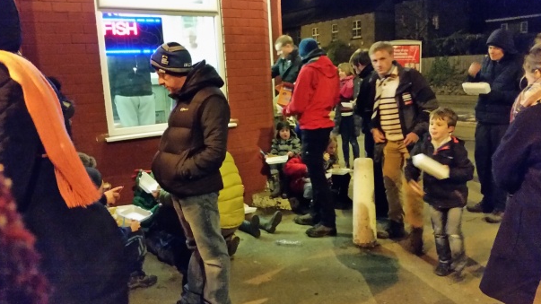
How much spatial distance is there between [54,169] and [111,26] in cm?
399

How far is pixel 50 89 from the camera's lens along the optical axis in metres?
1.99

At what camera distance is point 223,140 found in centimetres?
334

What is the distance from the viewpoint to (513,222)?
2.64 metres

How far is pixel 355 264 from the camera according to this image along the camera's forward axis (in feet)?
15.4

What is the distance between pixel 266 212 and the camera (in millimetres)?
6325

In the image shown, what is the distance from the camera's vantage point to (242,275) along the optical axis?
457 centimetres

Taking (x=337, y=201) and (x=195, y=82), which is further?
(x=337, y=201)

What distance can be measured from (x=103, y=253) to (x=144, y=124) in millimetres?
4018

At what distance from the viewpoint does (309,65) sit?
5.26m

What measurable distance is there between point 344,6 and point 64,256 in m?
36.6

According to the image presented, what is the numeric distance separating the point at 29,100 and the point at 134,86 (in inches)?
162

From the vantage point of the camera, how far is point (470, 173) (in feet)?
13.6

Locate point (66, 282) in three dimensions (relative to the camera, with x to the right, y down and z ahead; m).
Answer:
(-0.84, 0.54, 2.03)

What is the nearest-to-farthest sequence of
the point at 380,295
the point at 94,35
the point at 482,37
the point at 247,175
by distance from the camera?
the point at 380,295 → the point at 94,35 → the point at 247,175 → the point at 482,37

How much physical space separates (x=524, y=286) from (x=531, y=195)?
490 mm

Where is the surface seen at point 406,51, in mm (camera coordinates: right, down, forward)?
(2846, -2097, 10118)

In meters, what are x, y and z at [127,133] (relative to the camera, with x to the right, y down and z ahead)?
(-1.67, -0.22, 5.70)

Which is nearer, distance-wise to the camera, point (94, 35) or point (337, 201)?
point (94, 35)

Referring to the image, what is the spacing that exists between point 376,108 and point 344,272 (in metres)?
1.78

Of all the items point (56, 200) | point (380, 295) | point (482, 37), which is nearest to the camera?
point (56, 200)

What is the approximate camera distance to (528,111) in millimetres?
2526

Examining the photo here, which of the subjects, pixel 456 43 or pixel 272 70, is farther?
pixel 456 43
